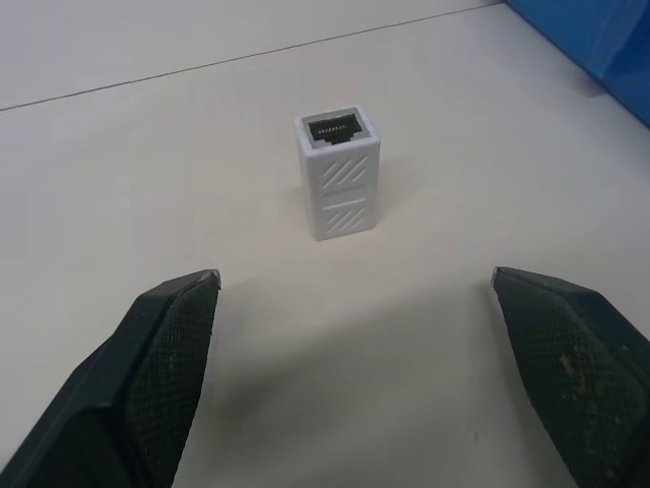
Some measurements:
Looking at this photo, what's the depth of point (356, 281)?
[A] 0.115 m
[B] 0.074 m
A
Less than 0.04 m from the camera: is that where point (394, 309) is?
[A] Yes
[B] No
B
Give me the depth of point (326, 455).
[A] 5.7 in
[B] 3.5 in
B
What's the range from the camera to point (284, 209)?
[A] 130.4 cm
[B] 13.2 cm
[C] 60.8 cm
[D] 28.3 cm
B
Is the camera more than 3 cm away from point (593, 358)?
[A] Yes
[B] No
A
